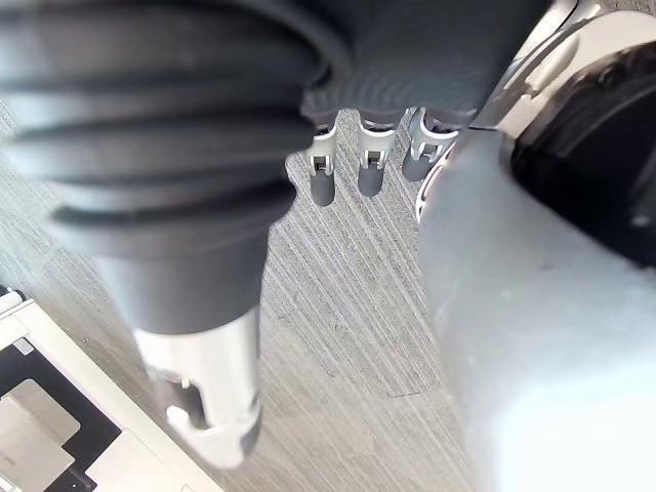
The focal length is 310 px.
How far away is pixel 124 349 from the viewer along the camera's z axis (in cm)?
117.4

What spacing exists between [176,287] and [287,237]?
2.118ft

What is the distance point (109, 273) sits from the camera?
0.049 metres

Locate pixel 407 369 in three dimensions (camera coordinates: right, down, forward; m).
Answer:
(0.212, 0.271, 0.752)

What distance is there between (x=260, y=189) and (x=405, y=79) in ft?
0.164

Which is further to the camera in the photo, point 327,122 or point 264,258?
point 327,122

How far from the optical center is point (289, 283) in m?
0.752

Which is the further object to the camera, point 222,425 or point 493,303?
point 493,303

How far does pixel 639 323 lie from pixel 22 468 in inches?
51.76

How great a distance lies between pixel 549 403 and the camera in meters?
0.089

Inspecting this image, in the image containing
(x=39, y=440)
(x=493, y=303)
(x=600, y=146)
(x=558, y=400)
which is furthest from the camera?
(x=39, y=440)

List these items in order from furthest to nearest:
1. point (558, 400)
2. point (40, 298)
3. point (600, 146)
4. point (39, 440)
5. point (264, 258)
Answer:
point (40, 298)
point (39, 440)
point (600, 146)
point (558, 400)
point (264, 258)

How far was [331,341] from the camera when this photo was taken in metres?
0.795

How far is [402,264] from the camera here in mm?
625

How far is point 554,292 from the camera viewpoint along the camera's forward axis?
4.10 inches

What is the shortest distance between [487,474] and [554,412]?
0.034 metres

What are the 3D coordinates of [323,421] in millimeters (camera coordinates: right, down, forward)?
(10, 513, 970)

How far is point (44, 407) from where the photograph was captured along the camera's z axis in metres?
1.062

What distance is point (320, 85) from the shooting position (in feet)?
0.220

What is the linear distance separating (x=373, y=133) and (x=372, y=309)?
588 millimetres

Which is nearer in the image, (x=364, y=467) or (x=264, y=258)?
(x=264, y=258)

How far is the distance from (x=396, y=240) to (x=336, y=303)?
8.68 inches

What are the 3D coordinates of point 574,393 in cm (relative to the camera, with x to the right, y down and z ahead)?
(7.2, 3.8, 8.7)
